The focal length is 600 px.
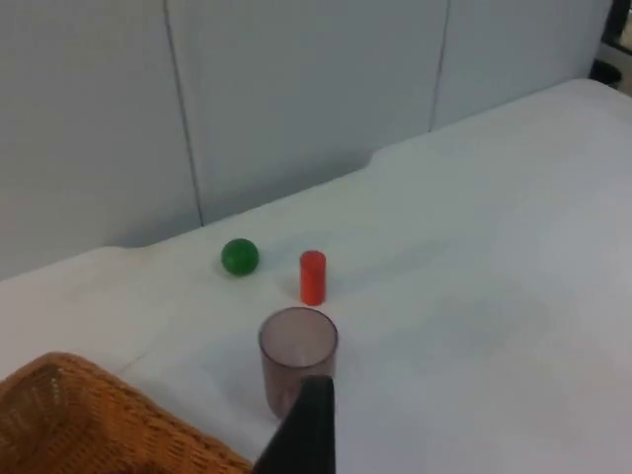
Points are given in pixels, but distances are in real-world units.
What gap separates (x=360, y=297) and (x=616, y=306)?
29.0cm

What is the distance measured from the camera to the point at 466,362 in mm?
631

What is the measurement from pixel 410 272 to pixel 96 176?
1.278 ft

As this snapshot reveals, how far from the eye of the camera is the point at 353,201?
0.847m

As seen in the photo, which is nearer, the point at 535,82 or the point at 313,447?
the point at 313,447

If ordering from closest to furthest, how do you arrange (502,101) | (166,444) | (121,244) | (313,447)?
(313,447), (166,444), (121,244), (502,101)

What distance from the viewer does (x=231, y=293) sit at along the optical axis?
709 millimetres

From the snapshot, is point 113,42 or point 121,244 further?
point 121,244

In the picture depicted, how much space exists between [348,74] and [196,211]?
0.918 ft

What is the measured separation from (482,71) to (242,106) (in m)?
0.436

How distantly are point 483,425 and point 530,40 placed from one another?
69.7 centimetres

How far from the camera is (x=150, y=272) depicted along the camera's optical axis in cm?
73.7

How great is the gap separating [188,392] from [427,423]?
0.235m

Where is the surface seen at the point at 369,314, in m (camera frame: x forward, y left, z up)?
(0.683, -0.056, -0.075)

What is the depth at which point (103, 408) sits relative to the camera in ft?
1.809

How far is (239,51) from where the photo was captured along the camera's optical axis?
2.351ft

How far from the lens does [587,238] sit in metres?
0.788

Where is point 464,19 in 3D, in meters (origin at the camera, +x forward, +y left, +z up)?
(0.892, -0.211, 0.334)

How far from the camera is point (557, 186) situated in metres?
0.879

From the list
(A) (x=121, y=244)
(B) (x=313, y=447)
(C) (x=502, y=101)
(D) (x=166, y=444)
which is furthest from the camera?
(C) (x=502, y=101)

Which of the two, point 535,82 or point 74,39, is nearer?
point 74,39

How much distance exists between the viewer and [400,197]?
85.8 cm

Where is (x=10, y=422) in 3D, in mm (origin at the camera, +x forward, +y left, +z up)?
(540, 274, -154)
